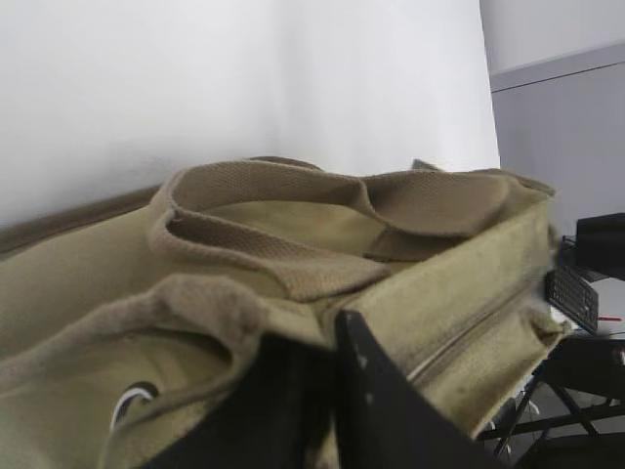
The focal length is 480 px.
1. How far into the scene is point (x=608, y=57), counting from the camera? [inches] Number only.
40.4
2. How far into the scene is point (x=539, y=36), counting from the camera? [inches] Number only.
26.7
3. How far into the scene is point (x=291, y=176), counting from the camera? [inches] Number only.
9.6
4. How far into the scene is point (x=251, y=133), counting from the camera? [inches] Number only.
13.8
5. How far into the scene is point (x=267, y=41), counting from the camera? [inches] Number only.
14.5
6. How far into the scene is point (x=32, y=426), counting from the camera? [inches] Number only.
7.9
